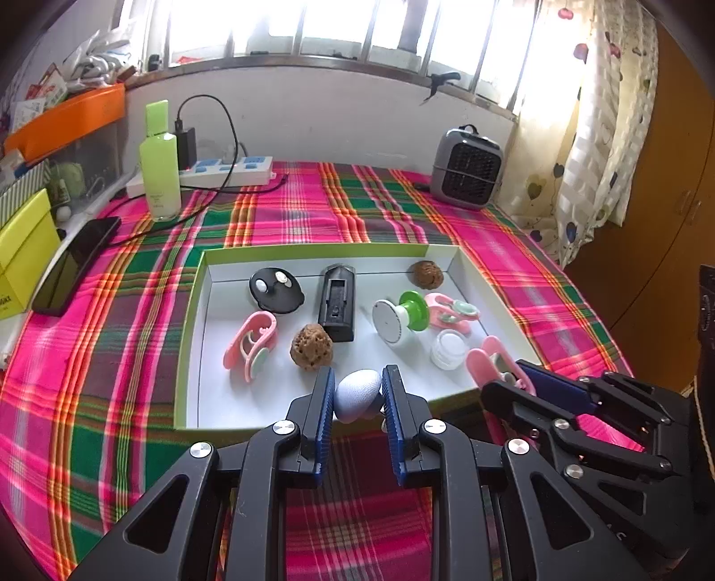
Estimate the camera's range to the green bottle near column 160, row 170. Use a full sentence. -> The green bottle near column 160, row 170 is at a depth of 232 millimetres.
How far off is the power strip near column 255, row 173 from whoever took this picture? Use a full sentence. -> In camera coordinates, the power strip near column 255, row 173 has a depth of 353 millimetres.
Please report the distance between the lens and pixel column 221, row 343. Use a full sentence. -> From the viewpoint of this photo, pixel column 221, row 343 is 179 millimetres away.
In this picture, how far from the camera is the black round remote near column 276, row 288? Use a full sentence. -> The black round remote near column 276, row 288 is at a depth of 201 millimetres.
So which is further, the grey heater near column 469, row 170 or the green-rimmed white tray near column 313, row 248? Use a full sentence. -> Of the grey heater near column 469, row 170 and the green-rimmed white tray near column 313, row 248, the more remote from the camera is the grey heater.
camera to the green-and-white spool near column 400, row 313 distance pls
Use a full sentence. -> Seen from the camera, the green-and-white spool near column 400, row 313 lies at a depth of 192 millimetres.
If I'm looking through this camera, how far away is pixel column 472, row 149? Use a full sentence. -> Along the camera's viewing axis, pixel column 472, row 149 is 358 millimetres out.
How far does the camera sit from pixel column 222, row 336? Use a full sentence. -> The distance from the camera to pixel column 222, row 336 is 183 millimetres.
